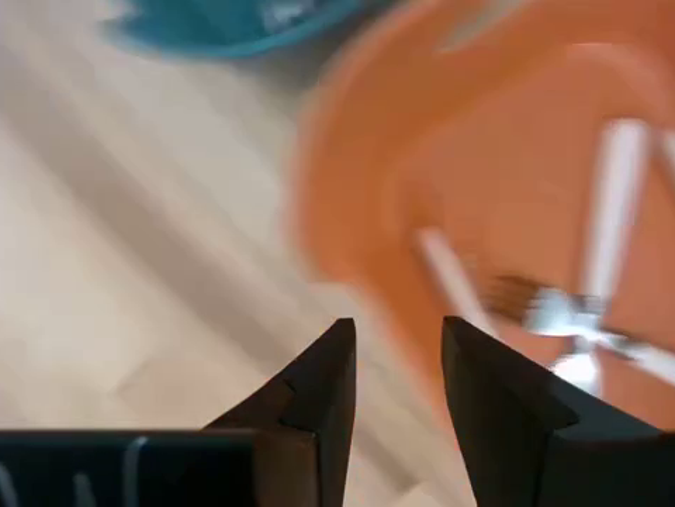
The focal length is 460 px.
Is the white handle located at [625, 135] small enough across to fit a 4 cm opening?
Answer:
yep
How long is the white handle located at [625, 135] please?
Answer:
0.09 m, roughly.
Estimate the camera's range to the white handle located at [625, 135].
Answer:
It's roughly 0.22 m from the lens.
